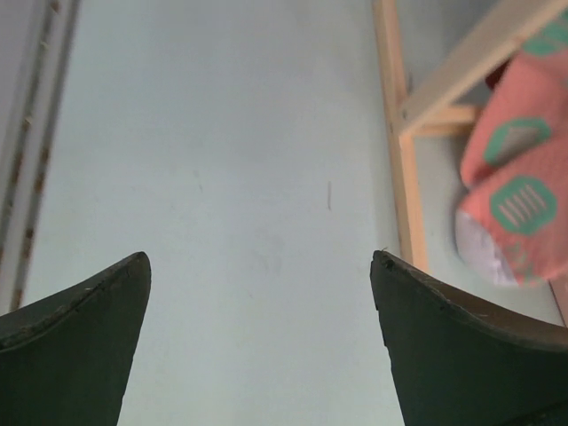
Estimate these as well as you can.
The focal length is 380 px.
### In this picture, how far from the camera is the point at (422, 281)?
0.109 m

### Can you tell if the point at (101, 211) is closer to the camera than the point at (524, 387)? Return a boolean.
false

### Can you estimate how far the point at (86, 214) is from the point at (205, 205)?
0.100 m

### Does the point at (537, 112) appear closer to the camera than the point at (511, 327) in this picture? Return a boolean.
false

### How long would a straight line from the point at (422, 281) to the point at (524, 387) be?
0.046 m

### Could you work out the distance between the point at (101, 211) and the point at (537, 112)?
0.363 m

